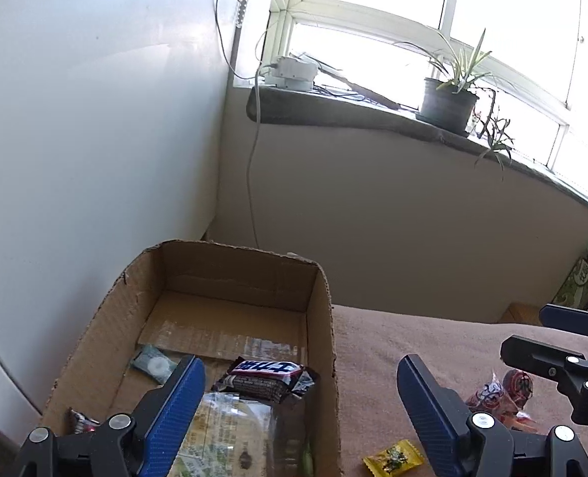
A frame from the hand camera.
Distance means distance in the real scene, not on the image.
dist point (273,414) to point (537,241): 93.1 cm
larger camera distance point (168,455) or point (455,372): Point (455,372)
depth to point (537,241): 71.8 cm
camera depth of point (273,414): 17.3 cm
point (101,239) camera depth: 26.3 cm
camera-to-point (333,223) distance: 72.6 cm
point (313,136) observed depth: 64.0 cm
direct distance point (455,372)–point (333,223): 49.7 cm
